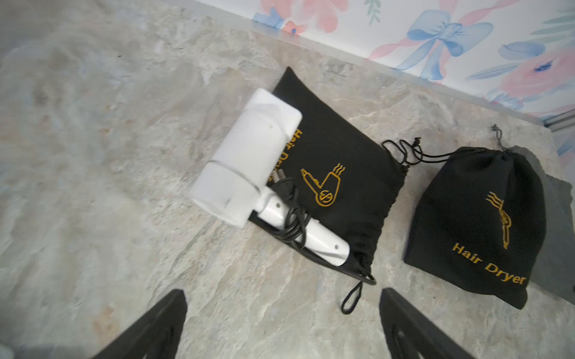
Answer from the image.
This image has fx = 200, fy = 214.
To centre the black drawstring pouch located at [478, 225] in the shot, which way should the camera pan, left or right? Right.
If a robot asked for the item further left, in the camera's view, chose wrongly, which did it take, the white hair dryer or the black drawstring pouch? The black drawstring pouch.
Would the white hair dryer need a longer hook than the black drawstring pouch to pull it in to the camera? No.
